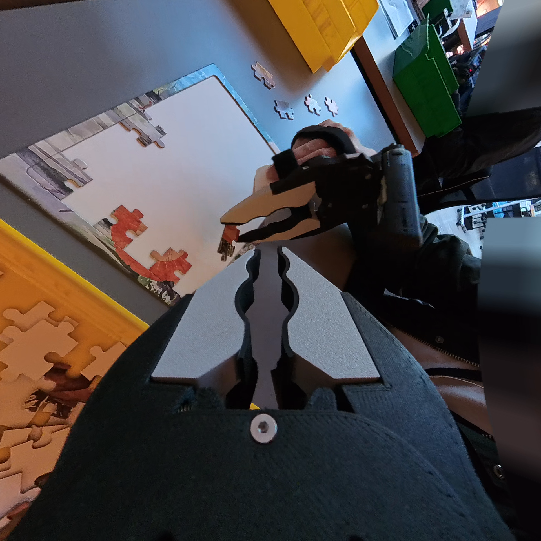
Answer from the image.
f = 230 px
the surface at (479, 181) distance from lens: 108.5 centimetres
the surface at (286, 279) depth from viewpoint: 10.3 centimetres
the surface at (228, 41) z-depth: 35.1 centimetres
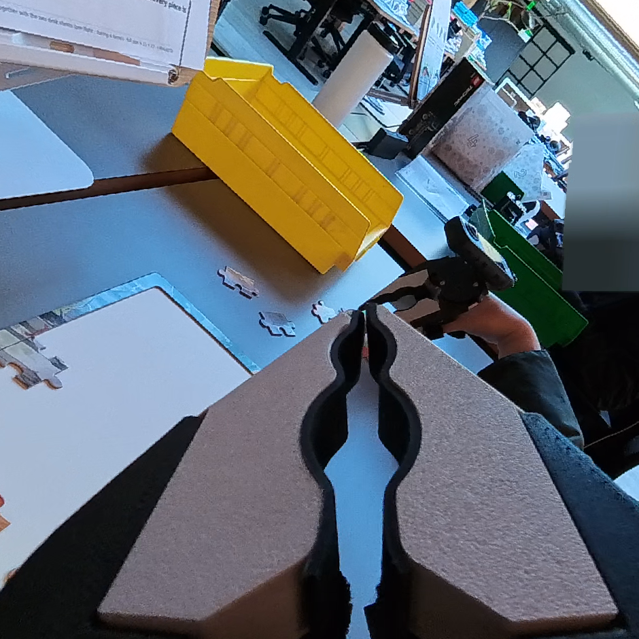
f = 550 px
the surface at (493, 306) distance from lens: 67.5 centimetres
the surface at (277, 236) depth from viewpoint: 73.7 centimetres
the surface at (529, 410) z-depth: 59.4 centimetres
